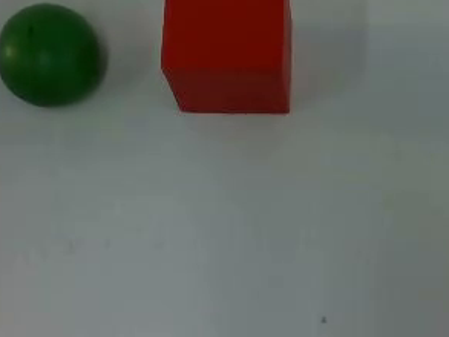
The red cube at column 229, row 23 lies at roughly 365 millimeters from the camera.
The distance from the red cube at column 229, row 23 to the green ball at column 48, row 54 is 78 millimeters.
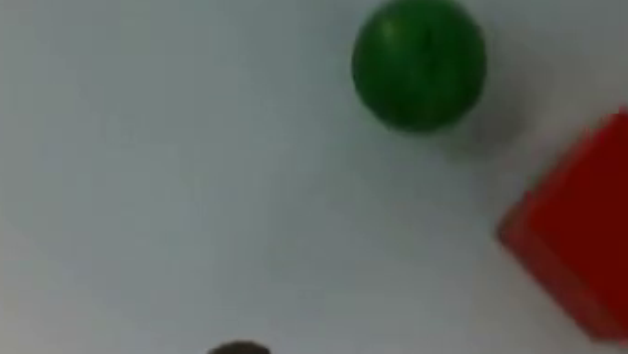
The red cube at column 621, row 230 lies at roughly 320 millimeters from the camera.
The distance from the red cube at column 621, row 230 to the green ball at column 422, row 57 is 78 millimeters.
